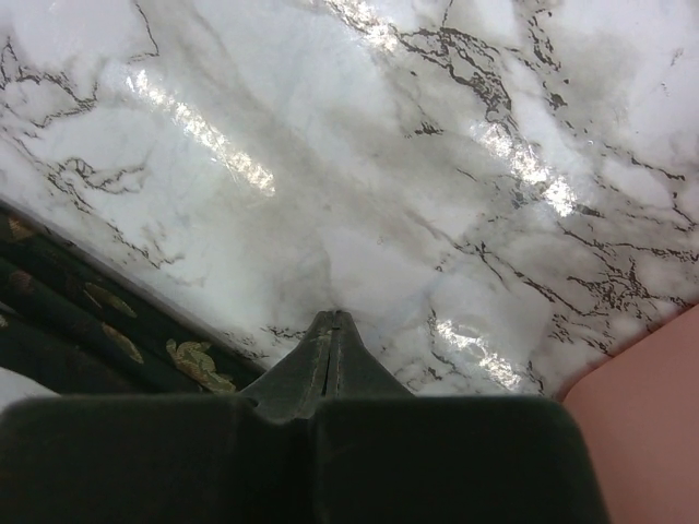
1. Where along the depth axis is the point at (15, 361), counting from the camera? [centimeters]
16.8
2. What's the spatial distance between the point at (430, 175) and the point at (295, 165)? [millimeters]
42
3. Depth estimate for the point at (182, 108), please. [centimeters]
13.1
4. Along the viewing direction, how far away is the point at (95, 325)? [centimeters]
15.8
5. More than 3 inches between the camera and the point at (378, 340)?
yep
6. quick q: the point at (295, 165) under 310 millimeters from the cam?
yep
